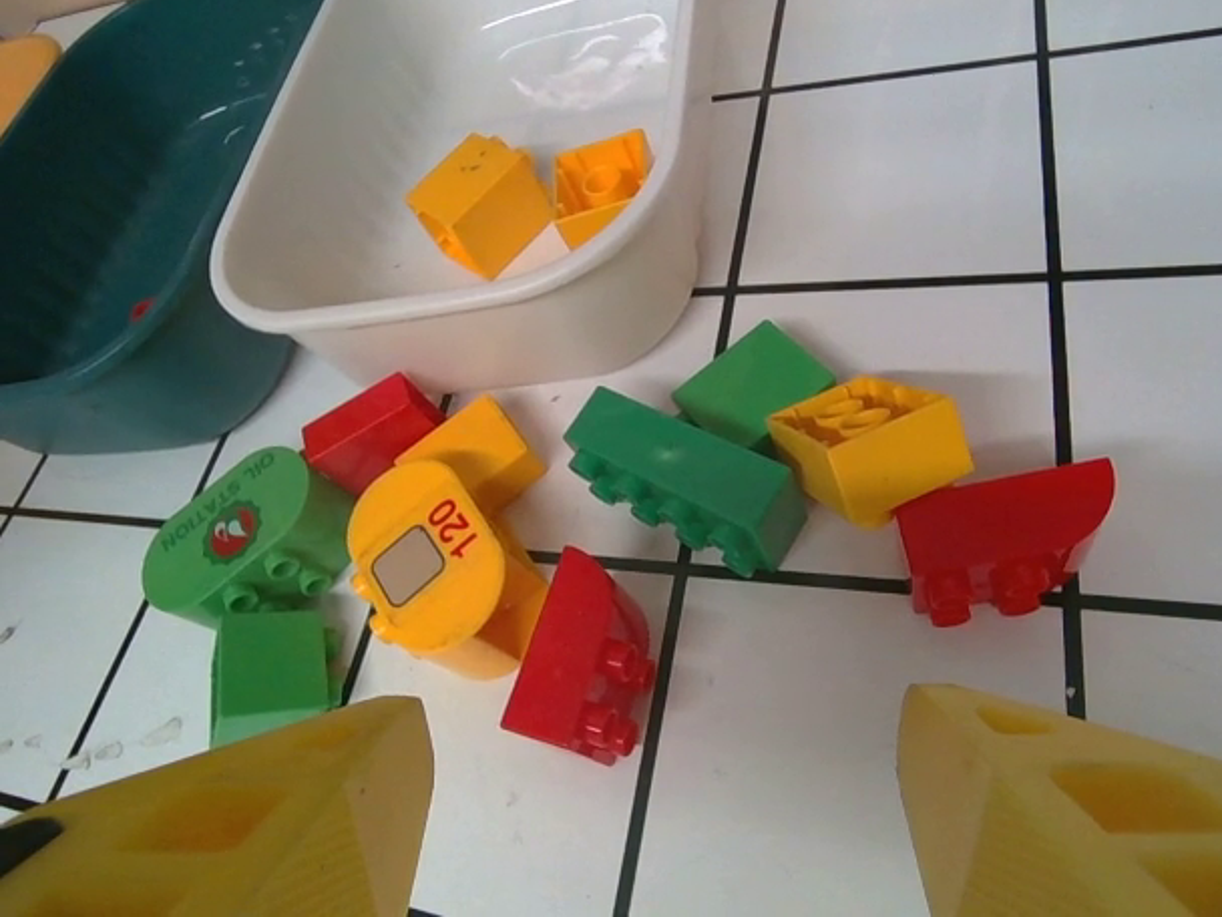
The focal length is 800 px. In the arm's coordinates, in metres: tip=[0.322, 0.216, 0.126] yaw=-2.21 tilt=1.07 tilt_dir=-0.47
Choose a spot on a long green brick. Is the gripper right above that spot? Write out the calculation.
Long green brick: pixel (726, 495)
Where the gripper would land: (809, 846)
Offset right in the image ≈ -0.006 m
Offset up in the image ≈ 0.077 m
Image right, in the arm's axes = (cos(yaw), sin(yaw)) = (cos(-2.21), sin(-2.21)) = (-0.597, -0.803)
Image up, in the arm's axes = (-sin(yaw), cos(yaw)) = (0.803, -0.597)
Move = offset right × image right + offset up × image up = -0.006 × (-0.597, -0.803) + 0.077 × (0.803, -0.597) = (0.065, -0.041) m
Goal = tip + move = (0.322, 0.216) + (0.065, -0.041) = (0.387, 0.175) m
Distance to move = √(0.065² + (-0.041)²) = 0.077 m
Lined up (within 0.02 m)? 0.077 ≥ 0.02, so no
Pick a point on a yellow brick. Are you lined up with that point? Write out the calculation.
Yellow brick: pixel (869, 445)
Where the gripper would land: (809, 846)
Offset right in the image ≈ 0.031 m
Offset up in the image ≈ 0.074 m
Image right, in the arm's axes = (cos(yaw), sin(yaw)) = (cos(-2.21), sin(-2.21)) = (-0.597, -0.803)
Image up, in the arm's axes = (-sin(yaw), cos(yaw)) = (0.803, -0.597)
Move = offset right × image right + offset up × image up = 0.031 × (-0.597, -0.803) + 0.074 × (0.803, -0.597) = (0.041, -0.069) m
Goal = tip + move = (0.322, 0.216) + (0.041, -0.069) = (0.363, 0.147) m
Distance to move = √(0.041² + (-0.069)²) = 0.080 m
Lined up (within 0.02 m)? 0.080 ≥ 0.02, so no
